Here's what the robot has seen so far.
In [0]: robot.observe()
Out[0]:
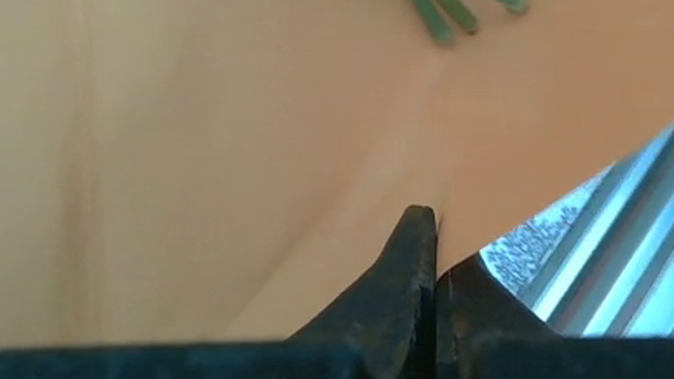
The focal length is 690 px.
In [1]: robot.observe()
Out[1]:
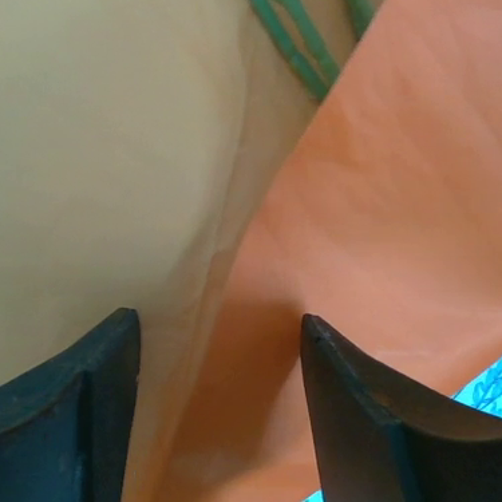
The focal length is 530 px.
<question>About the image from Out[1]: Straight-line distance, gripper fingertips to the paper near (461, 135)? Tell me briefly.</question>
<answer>The gap is 10.7 cm.</answer>
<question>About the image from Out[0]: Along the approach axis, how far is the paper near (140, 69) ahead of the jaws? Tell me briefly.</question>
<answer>5.5 cm or so.</answer>
